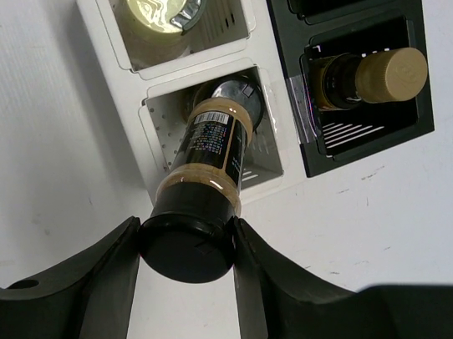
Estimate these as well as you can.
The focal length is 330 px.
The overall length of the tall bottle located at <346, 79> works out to 6.7 centimetres.
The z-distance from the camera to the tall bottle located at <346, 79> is 20.1 centimetres.
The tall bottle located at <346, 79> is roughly 2.6 centimetres across.
